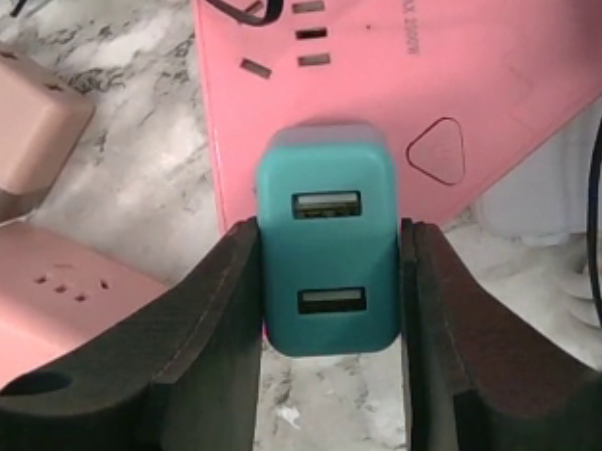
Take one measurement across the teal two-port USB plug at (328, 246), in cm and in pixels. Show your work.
Physical size ≈ 3.9 cm
Edges: (324, 141), (334, 353)
Size in pixels = sqrt((334 - 324)^2 + (353 - 141)^2) = 212 px
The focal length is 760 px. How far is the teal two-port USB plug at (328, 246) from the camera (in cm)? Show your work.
Depth = focal length * physical size / size in pixels = 760 * 3.9 / 212 = 14.0 cm
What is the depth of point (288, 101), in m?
0.185
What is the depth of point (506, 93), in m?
0.183
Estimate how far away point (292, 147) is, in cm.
14.0
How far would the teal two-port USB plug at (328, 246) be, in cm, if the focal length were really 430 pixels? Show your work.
Depth = focal length * physical size / size in pixels = 430 * 3.9 / 212 = 7.9 cm
